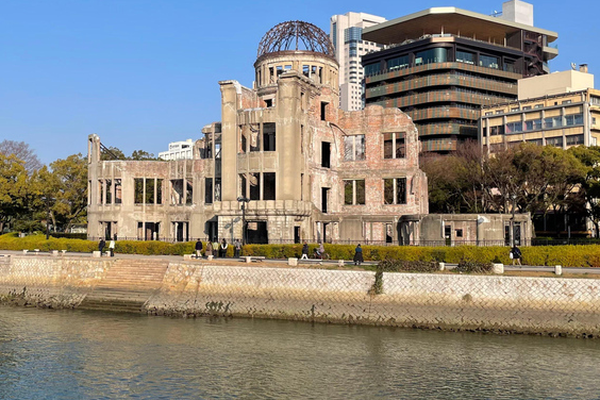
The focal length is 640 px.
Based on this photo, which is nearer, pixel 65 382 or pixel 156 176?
pixel 65 382

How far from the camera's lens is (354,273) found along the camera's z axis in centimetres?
3916

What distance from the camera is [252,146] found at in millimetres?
59867

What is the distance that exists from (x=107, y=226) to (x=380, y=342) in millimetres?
43436

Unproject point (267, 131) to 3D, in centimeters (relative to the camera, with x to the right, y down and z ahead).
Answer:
(-306, -645, 6032)

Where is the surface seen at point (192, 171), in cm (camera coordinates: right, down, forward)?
(-1126, -294, 6664)

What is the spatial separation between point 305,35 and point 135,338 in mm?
42989

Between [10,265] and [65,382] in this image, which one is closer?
[65,382]

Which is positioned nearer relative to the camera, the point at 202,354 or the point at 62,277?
the point at 202,354

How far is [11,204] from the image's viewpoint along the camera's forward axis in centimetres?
7169

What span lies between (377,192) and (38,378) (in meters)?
43.6

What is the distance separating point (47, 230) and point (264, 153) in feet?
98.5

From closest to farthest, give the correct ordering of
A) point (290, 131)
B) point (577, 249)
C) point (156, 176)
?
point (577, 249) → point (290, 131) → point (156, 176)

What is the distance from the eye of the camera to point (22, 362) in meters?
28.0

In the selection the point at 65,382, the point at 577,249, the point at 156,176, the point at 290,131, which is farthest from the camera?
the point at 156,176

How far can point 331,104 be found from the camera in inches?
2583

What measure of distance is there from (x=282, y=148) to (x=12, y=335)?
28.6 metres

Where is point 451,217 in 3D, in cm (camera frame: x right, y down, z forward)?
(1366, 157, 5888)

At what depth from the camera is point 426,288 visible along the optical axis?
123ft

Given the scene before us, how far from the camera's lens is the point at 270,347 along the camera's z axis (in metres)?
31.2

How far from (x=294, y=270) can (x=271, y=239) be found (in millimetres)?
15238

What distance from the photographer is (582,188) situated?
261 feet

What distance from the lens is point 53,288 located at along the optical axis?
44.9 meters
